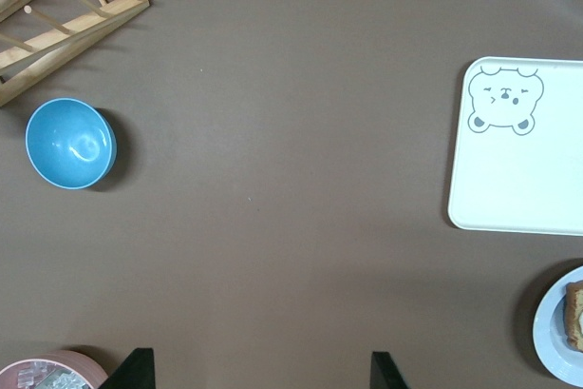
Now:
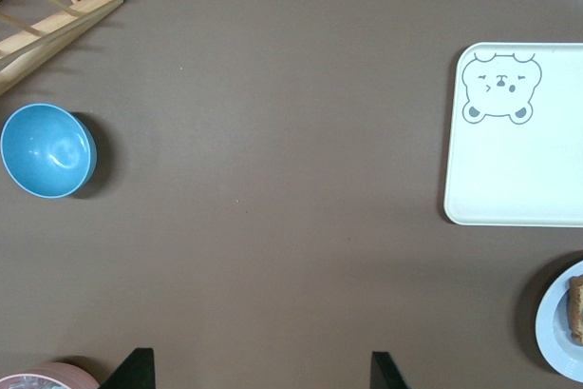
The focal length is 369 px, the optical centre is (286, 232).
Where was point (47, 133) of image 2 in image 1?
[69, 127]
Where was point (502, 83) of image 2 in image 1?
[506, 95]
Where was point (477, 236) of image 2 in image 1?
[478, 241]
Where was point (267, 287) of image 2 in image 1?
[274, 284]
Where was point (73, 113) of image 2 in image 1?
[96, 109]
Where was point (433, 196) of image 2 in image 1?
[438, 201]
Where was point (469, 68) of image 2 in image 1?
[475, 80]
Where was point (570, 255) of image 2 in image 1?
[567, 262]
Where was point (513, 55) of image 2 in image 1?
[517, 70]
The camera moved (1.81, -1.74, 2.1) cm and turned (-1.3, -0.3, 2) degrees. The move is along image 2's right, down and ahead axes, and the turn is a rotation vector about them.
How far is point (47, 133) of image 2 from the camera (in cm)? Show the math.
Same point in image 1: (69, 127)
Lens distortion: small
Corrected for the turn = (69, 127) rotated by (1.3, 0.3, -2) degrees = (67, 126)
Parallax in x = 67 − 47 = 20 px
Pixels from centre = 67 − 286 = -219 px
Depth = (focal length × move right − pixels from centre × move ahead) ÷ parallax = (369 × 1.81 − (-219) × 2.1) ÷ 20 = (667.89 − (-459.9)) ÷ 20 = 1127.79 ÷ 20 = 56.4 cm
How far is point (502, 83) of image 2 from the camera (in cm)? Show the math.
Same point in image 1: (506, 95)
Lens distortion: small
Corrected for the turn = (506, 95) rotated by (1.3, 0.3, -2) degrees = (505, 77)
Parallax in y = 77 − 83 = -6 px, too small to triangulate
Depth by eye ≈ 54.0 cm
